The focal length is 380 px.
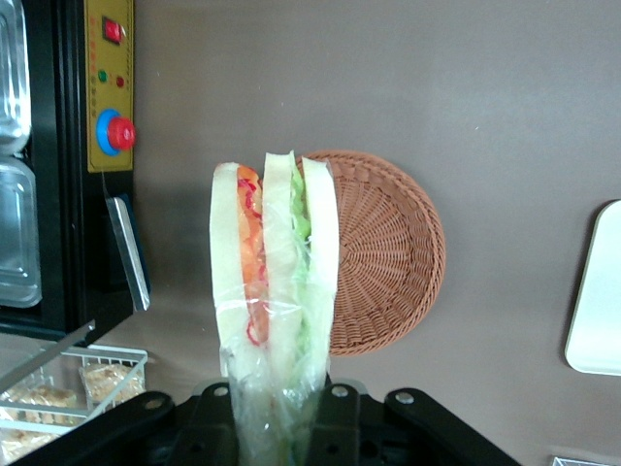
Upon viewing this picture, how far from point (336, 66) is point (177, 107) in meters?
0.230

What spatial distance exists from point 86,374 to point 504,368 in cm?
66.6

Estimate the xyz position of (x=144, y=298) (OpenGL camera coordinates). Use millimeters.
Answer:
(-222, -79, -492)

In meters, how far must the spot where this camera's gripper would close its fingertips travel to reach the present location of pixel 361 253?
0.396

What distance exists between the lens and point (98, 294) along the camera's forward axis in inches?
19.43

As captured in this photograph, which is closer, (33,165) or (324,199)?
(324,199)

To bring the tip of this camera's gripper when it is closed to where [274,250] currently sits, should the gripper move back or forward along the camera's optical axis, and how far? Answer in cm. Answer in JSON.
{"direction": "back", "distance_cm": 1.9}

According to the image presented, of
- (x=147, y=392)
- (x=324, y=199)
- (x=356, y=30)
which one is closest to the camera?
(x=147, y=392)

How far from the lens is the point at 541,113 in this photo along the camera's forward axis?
1.612 feet

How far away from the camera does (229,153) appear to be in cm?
54.2

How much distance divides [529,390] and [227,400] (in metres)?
0.636

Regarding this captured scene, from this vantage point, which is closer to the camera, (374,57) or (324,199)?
(324,199)

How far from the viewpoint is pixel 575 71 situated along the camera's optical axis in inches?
18.73

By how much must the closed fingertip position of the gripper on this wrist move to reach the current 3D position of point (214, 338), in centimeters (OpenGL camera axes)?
(-15.0, -11.3, -45.6)

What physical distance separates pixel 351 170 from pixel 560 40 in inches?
11.98

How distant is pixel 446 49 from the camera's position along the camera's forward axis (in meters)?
0.484

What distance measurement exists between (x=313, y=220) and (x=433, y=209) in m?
0.367

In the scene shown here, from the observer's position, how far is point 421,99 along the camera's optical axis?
50.1 centimetres

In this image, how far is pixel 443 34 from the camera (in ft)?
1.574

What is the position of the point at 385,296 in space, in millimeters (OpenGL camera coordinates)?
(108, -87, -561)

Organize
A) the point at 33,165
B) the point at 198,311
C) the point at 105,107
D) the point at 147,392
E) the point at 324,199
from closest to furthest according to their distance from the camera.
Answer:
the point at 147,392
the point at 324,199
the point at 33,165
the point at 105,107
the point at 198,311

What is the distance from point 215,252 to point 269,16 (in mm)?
459

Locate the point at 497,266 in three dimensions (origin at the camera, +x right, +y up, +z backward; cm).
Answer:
(26.9, -4.1, -54.8)

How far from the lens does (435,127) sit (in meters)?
0.509

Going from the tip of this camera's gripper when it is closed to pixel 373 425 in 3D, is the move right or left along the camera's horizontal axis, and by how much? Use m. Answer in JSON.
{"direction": "right", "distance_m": 0.029}

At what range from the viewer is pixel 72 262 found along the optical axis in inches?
17.69
